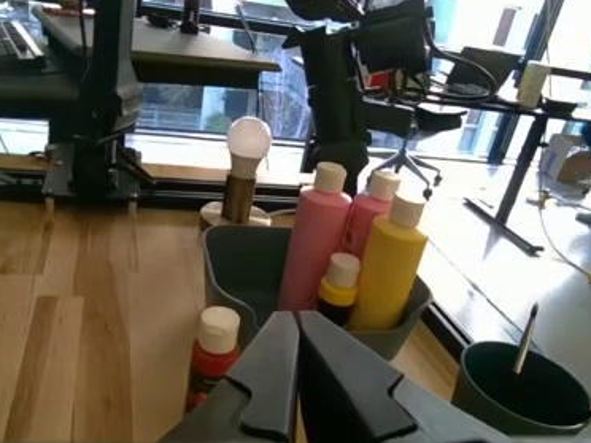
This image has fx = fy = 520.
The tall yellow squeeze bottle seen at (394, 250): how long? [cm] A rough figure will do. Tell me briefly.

Around 12 cm long.

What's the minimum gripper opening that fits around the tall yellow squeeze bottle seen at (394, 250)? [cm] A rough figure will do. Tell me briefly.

About 5 cm across.

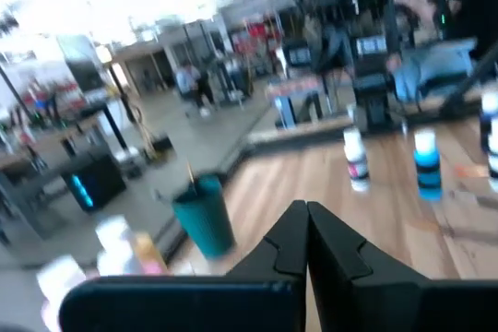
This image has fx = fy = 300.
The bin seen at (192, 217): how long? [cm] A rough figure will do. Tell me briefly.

Around 12 cm long.

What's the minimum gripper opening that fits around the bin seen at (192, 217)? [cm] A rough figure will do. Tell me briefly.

About 7 cm across.

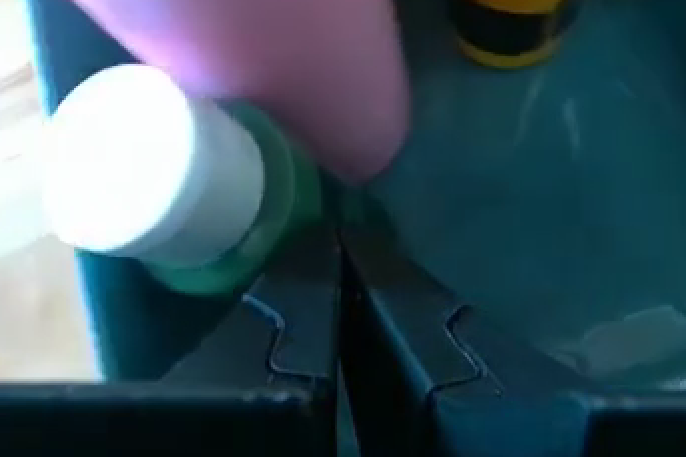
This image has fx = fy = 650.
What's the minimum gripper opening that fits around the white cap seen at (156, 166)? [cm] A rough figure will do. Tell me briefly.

About 3 cm across.

